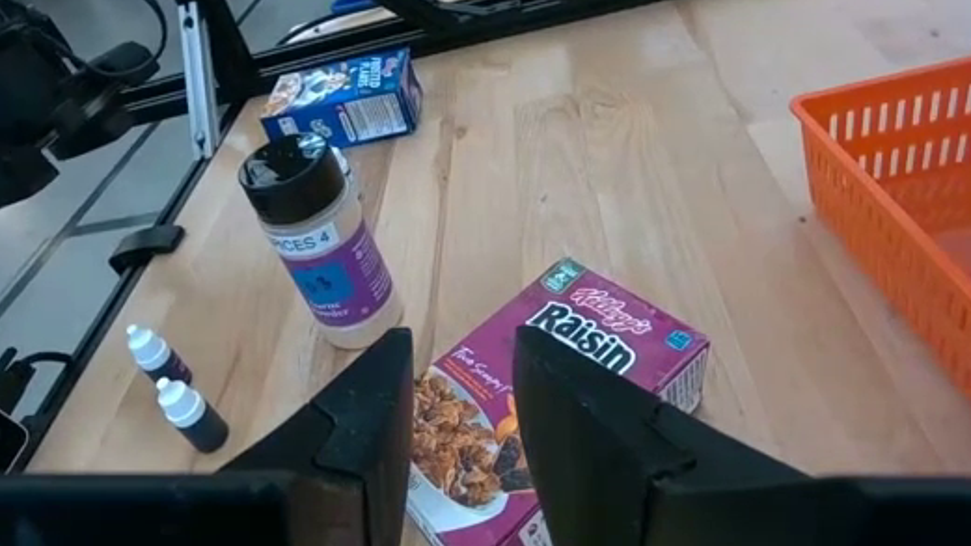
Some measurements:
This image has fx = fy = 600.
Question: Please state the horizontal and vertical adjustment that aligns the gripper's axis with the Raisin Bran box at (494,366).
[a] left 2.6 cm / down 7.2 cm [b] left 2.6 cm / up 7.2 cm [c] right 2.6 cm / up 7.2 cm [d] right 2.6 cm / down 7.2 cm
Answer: [d]

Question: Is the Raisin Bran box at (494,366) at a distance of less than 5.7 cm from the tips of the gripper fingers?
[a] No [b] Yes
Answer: [a]

